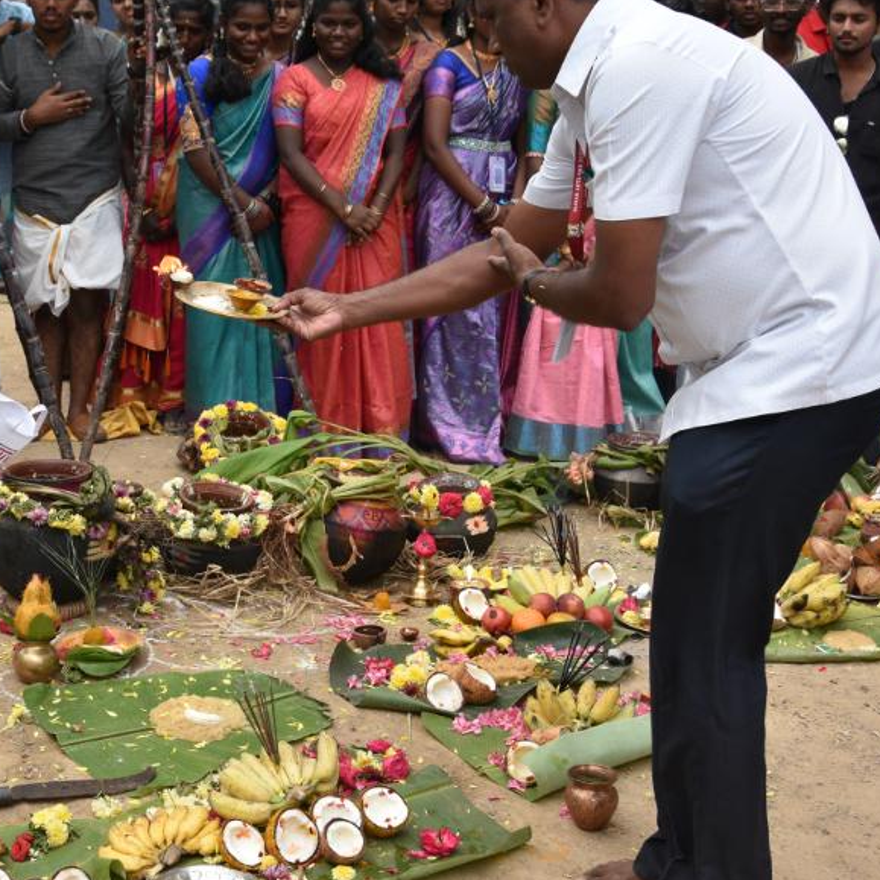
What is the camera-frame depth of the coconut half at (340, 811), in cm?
289.1
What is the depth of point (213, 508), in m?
4.31
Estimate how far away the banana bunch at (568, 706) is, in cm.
347.7
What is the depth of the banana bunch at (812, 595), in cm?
417.6
